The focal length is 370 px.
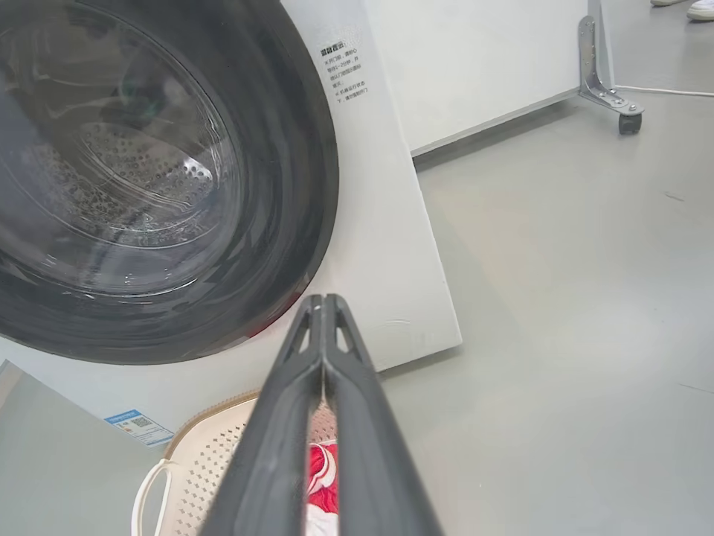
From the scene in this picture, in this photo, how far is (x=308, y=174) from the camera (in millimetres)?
386

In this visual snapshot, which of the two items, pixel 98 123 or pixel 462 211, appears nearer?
pixel 98 123

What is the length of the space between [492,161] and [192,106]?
2.953ft

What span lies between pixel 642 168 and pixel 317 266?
787 mm

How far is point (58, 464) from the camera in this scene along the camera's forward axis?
77.9 cm

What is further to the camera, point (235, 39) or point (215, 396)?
point (215, 396)

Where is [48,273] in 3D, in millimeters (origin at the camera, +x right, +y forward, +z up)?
(-377, 426, -6)

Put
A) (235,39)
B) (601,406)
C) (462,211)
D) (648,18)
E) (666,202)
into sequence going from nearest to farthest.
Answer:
1. (235,39)
2. (601,406)
3. (666,202)
4. (462,211)
5. (648,18)

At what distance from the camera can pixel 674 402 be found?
1.494 feet

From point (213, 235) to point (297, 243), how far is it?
106 millimetres

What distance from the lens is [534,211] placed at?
84.5cm

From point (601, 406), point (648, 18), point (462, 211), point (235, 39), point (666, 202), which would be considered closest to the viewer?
point (235, 39)

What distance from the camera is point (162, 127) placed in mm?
397

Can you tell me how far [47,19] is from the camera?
30.5 centimetres

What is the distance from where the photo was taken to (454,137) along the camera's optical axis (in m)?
1.062

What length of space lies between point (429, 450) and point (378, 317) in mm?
206

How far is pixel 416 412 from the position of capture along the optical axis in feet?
1.883

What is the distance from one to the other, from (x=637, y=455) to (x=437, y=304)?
0.299 meters

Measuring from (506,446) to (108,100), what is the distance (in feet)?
2.051

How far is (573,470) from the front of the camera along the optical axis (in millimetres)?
437

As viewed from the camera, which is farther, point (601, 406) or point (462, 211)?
point (462, 211)

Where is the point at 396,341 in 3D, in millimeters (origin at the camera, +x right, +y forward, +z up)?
(61, 574, -116)

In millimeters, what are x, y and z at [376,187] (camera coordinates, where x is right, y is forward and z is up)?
(22, 429, 90)
